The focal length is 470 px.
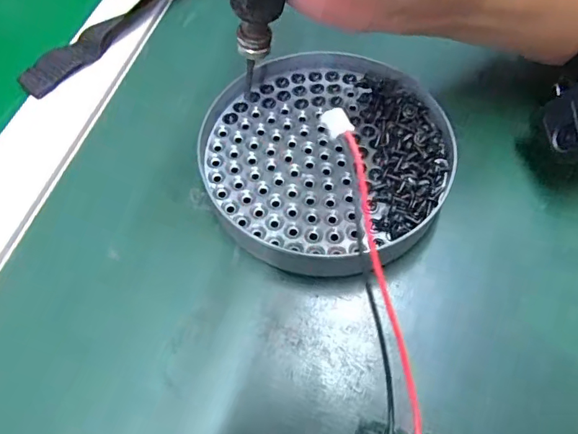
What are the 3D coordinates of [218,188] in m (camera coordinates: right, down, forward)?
(-0.032, -0.013, 0.212)

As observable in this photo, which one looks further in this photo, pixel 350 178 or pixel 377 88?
pixel 377 88

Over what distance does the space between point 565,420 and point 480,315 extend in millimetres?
47

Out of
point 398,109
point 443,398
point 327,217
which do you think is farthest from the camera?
point 398,109

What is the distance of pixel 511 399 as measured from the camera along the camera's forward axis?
179 mm

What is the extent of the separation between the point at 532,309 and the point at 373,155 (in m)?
0.094

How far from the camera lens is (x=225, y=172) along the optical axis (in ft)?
0.710

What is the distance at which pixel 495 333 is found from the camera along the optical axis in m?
0.190

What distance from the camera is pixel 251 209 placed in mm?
207

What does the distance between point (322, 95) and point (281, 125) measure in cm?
2.8

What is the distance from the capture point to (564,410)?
176 millimetres

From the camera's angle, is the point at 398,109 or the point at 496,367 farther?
the point at 398,109

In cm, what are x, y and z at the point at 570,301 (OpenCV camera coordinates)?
(11.7, 3.5, 19.6)

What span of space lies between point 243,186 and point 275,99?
0.054 metres

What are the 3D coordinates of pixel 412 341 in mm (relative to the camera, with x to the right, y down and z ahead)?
(50, 50, 188)

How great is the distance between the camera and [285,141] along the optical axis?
225 millimetres

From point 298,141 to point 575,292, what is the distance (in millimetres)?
137

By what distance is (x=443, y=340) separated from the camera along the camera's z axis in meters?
0.189

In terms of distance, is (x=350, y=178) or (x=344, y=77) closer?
(x=350, y=178)

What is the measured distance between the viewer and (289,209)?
20.8 cm

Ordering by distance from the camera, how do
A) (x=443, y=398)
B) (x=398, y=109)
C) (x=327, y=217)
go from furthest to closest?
(x=398, y=109) > (x=327, y=217) > (x=443, y=398)

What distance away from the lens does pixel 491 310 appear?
19.5cm

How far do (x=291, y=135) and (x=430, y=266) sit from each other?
0.089 metres
